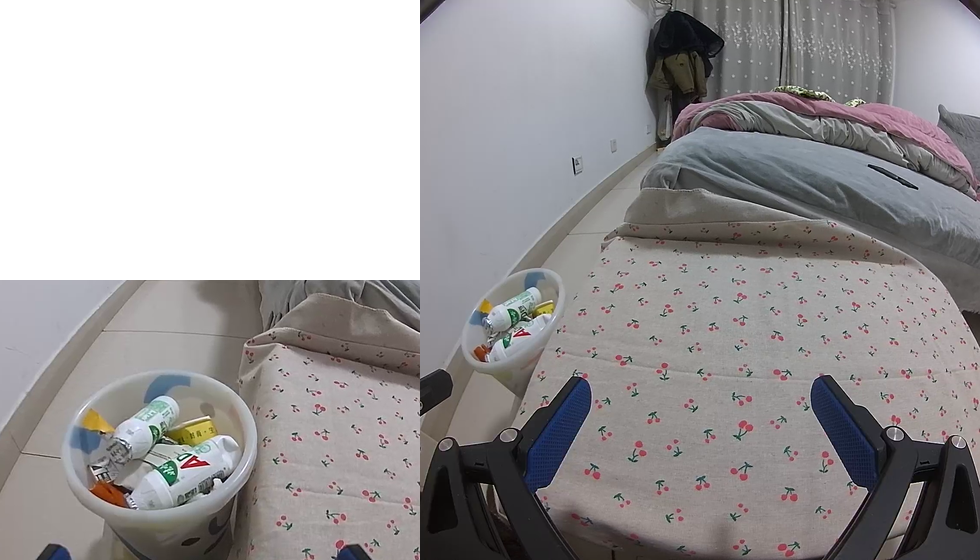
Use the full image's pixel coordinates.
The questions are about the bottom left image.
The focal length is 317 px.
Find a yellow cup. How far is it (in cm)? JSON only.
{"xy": [195, 429], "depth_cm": 33.0}
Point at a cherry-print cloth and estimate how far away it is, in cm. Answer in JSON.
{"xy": [396, 470], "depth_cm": 26.3}
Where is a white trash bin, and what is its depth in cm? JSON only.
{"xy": [159, 519], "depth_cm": 23.6}
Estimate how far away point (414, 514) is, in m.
0.232
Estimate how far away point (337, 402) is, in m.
0.317
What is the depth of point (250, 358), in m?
0.404
